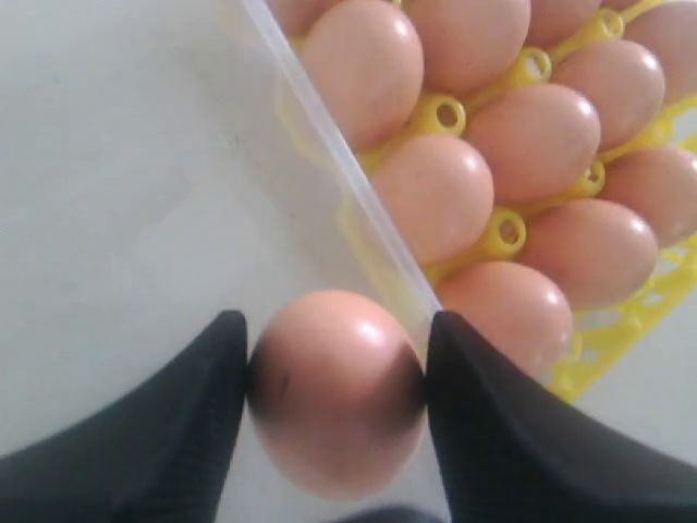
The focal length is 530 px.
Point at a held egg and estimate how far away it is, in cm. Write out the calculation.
Pixel: (335, 393)
Endpoints: (295, 302), (379, 488)
Size in the image = √((379 - 295)² + (488 - 302)²) = 204 px
Physical size ≈ 4.3 cm
Distance from the camera = focal length · physical size / size in the image = 530 · 4.3 / 204 = 11.2 cm
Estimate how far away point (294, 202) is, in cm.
21.4
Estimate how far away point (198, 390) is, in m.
0.08
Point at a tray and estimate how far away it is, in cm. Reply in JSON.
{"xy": [511, 231], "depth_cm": 20.0}
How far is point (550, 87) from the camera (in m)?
0.19
